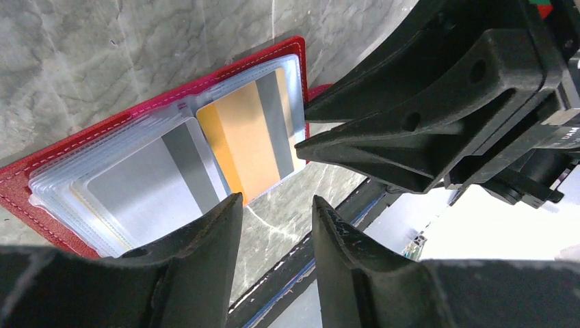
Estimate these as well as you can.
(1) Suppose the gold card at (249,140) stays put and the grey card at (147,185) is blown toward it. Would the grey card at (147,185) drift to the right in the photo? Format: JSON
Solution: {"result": "yes"}
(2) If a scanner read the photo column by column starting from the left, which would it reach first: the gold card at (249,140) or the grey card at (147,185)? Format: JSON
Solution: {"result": "the grey card"}
